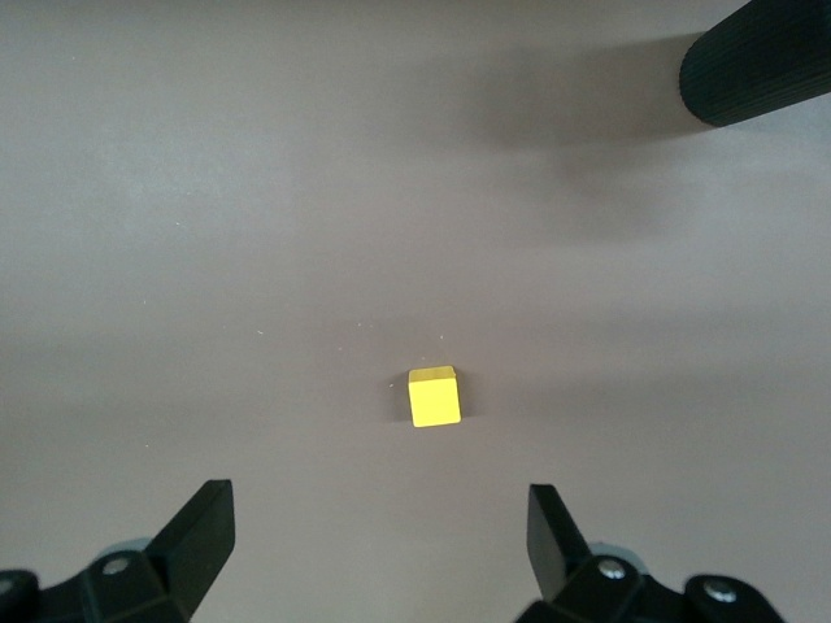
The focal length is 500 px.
Sweeping across the picture rightward, which of the yellow block @ [434, 390] or the black ribbed cylinder @ [762, 61] gets touched last?
=> the black ribbed cylinder
A sideways reach starts at the yellow block @ [434, 390] and ends at the black ribbed cylinder @ [762, 61]. Which image direction is that, left or right?
=> right
